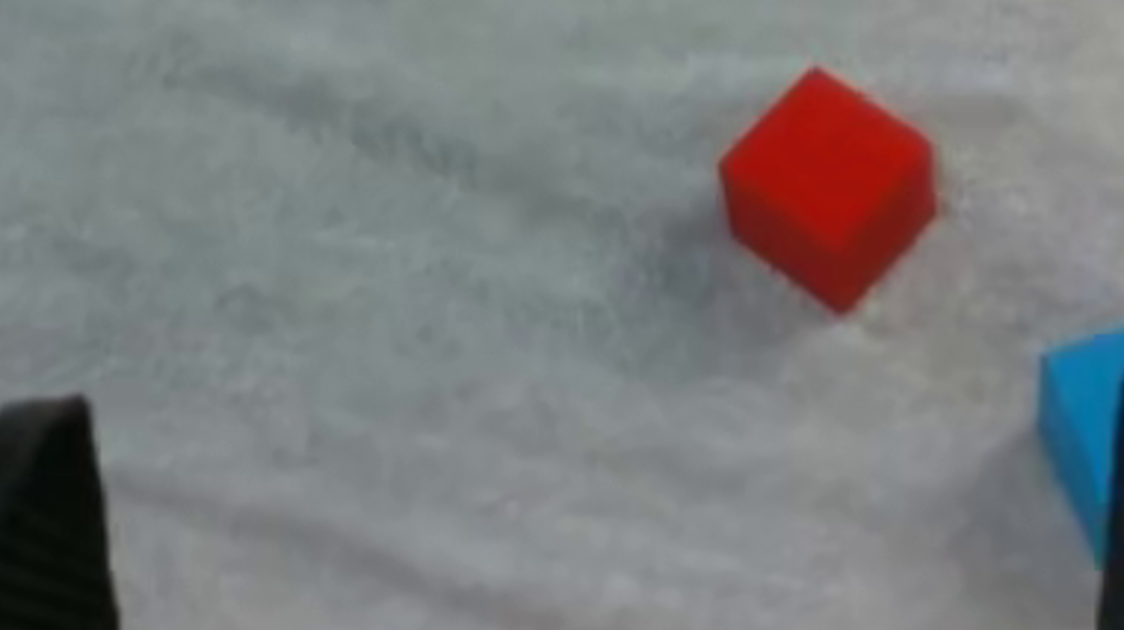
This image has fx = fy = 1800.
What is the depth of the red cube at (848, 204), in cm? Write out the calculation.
Actual size ≈ 4.8 cm
Edge pixels: (762, 119), (898, 254)
Apparent size = √((898 - 762)² + (254 - 119)²) = 192 px
Depth = focal length × actual size / apparent size = 1800 × 4.8 / 192 = 45.0 cm
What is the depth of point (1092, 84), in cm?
47.5
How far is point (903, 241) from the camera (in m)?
0.455
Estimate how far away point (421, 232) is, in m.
0.489
